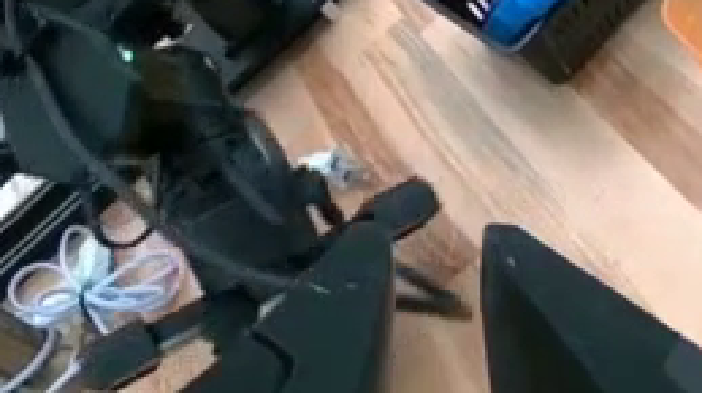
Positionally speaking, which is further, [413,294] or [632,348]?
[413,294]

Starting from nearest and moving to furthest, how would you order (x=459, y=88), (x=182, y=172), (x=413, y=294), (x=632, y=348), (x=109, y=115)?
(x=632, y=348), (x=109, y=115), (x=182, y=172), (x=413, y=294), (x=459, y=88)

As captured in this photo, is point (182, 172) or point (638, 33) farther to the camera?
point (638, 33)

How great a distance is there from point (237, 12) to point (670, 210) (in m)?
0.371

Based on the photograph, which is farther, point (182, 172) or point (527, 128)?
point (527, 128)

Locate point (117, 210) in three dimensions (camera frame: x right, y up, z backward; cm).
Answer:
(-18.4, -0.9, -69.9)

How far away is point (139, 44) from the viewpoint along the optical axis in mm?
410

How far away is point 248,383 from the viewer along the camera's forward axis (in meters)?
0.068

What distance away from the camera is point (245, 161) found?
40.7 cm

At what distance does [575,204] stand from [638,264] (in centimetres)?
4.9

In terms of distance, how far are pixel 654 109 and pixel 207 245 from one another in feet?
0.752

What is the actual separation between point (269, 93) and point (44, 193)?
22.3 centimetres

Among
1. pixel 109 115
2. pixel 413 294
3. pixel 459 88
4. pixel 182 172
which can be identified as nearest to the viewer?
pixel 109 115

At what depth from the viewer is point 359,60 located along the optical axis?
61.1 centimetres

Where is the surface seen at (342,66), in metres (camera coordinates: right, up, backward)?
(-0.006, 0.094, -0.623)

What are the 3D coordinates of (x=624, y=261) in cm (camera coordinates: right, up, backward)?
(12.4, -2.9, -40.4)

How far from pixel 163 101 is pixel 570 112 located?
217 mm

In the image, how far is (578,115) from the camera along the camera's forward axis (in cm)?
46.5

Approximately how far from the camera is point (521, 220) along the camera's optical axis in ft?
1.481

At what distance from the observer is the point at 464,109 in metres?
0.522

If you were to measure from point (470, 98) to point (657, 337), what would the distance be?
0.455m

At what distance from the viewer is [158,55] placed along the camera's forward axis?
406 mm

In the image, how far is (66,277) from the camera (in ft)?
2.062
